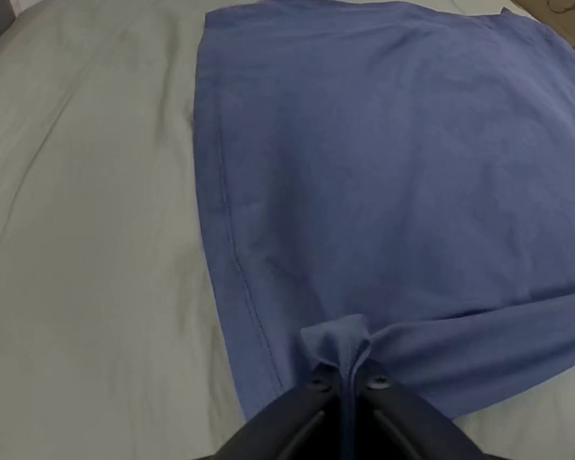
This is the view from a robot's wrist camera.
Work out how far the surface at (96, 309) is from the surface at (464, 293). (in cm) 20.2 cm
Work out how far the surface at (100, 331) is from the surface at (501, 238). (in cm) 24.2 cm
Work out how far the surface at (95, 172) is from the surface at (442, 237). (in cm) 23.4 cm
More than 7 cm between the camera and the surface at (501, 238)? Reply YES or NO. YES
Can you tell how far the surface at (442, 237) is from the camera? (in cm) 16.3 cm
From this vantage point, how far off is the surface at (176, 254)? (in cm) 16.2 cm
